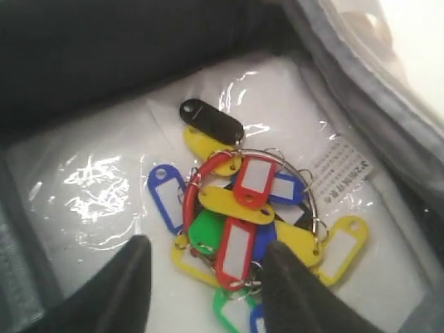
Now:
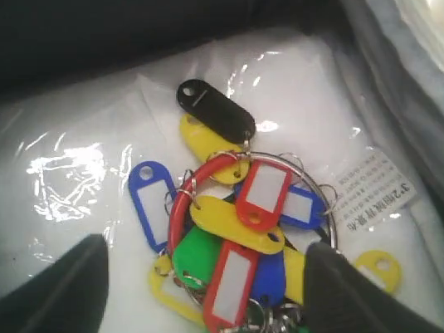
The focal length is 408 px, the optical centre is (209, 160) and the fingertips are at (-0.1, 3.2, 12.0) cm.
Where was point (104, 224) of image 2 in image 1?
[132, 216]
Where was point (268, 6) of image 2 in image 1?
[245, 37]
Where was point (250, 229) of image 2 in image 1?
[246, 207]
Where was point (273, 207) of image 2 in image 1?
[263, 189]
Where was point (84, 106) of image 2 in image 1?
[107, 128]
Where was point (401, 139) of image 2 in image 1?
[355, 127]
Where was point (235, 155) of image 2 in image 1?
[229, 153]
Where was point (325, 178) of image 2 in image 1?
[303, 164]
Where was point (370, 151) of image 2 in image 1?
[334, 139]
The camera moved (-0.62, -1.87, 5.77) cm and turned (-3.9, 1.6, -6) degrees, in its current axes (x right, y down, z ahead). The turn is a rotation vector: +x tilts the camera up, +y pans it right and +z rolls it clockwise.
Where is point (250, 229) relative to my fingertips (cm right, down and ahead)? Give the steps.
In image 1: (246, 207)
Lens distortion: small
With the camera's turn undone = (246, 207) rotated by (3.9, -1.6, 6) degrees = (231, 182)
Parallax in y = 182 - 229 = -47 px
Pixels from centre = 182 - 160 = 22 px
Depth = (focal length · move down - pixels from centre · move ahead) / parallax = (408 · (-1.87) - 22 · 5.77) / (-47) = (-762.96 - 126.94) / (-47) = -889.9 / (-47) = 18.9 cm
Right of the camera = (x - centre x) · depth / focal length = (250 - 209) · 18.9 / 408 = 1.9 cm
Down from the camera = (y - centre y) · depth / focal length = (229 - 160) · 18.9 / 408 = 3.2 cm
Offset = (right, down, depth) - fingertips = (1.9, 3.2, 18.9) - (-0.1, 3.2, 12.0) = (2.0, 0.0, 6.9) cm
Would closing now pinch that exact spot? no
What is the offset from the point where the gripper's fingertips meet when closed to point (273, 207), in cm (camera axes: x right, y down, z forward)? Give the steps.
In image 1: (263, 189)
Lens distortion: small
With the camera's turn undone = (263, 189) rotated by (3.9, -1.6, 6) degrees = (249, 166)
Parallax in y = 166 - 207 = -41 px
Pixels from centre = 166 - 160 = 6 px
Depth = (focal length · move down - pixels from centre · move ahead) / parallax = (408 · (-1.87) - 6 · 5.77) / (-41) = (-762.96 - 34.62) / (-41) = -797.58 / (-41) = 19.5 cm
Right of the camera = (x - centre x) · depth / focal length = (273 - 209) · 19.5 / 408 = 3.1 cm
Down from the camera = (y - centre y) · depth / focal length = (207 - 160) · 19.5 / 408 = 2.2 cm
Offset = (right, down, depth) - fingertips = (3.1, 2.2, 19.5) - (-0.1, 3.2, 12.0) = (3.2, -1.0, 7.5) cm
Would closing now pinch that exact spot? no
